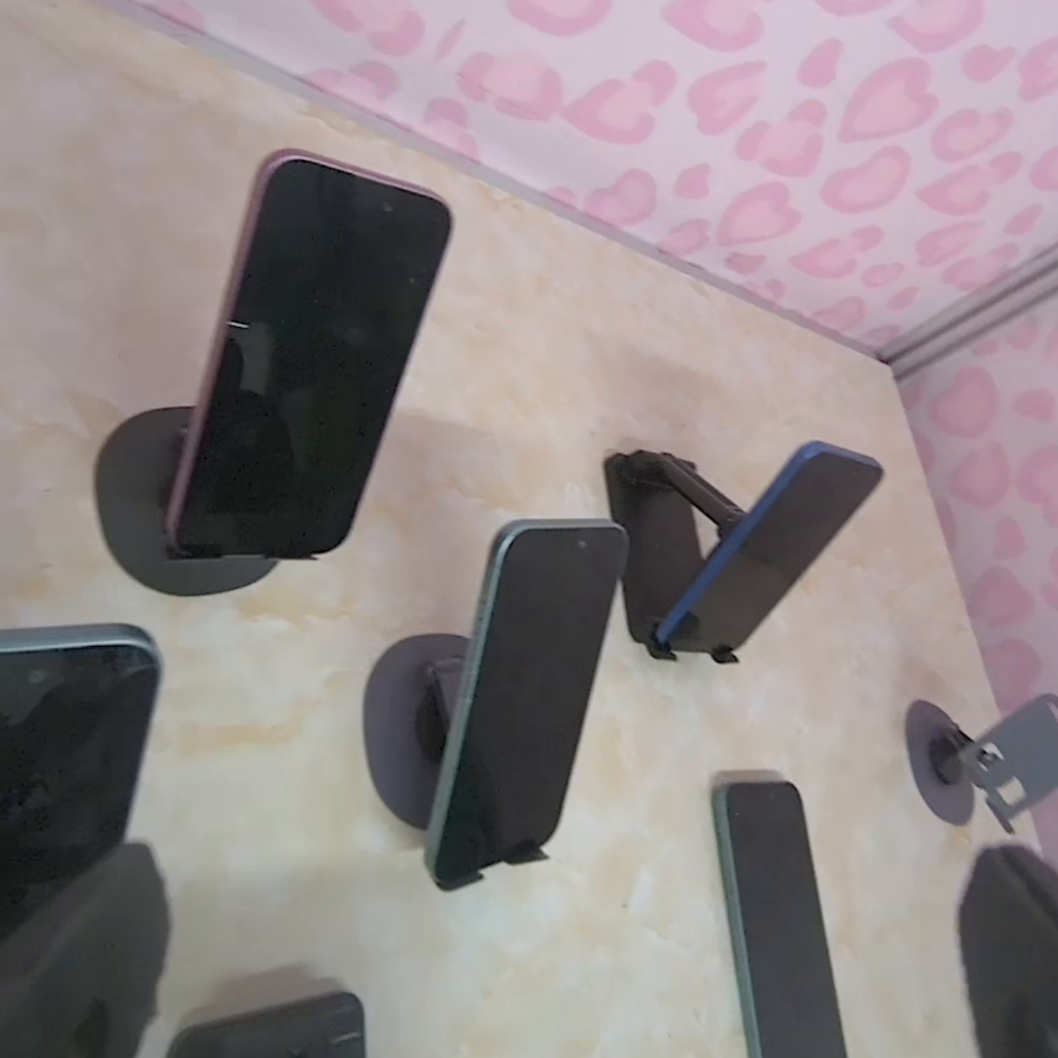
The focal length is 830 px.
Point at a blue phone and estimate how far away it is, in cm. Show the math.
Location: (764, 554)
Endpoints: (682, 648), (850, 452)
Apparent size = sqrt((850 - 682)^2 + (648 - 452)^2) = 258 px
Real size ≈ 14.5 cm
Distance from the camera = focal length * real size / apparent size = 830 * 14.5 / 258 = 46.6 cm
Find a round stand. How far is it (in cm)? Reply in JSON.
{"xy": [400, 724], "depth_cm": 38.3}
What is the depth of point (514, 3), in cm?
51.4
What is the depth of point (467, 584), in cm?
43.9
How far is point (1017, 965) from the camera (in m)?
0.085
